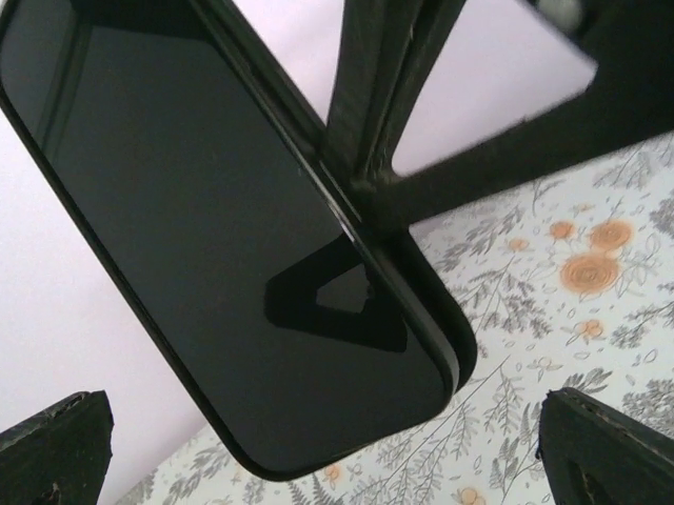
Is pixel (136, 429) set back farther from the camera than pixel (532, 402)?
Yes
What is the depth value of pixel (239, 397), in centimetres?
12.2 centimetres
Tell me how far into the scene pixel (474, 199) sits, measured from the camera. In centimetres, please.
8.4 centimetres
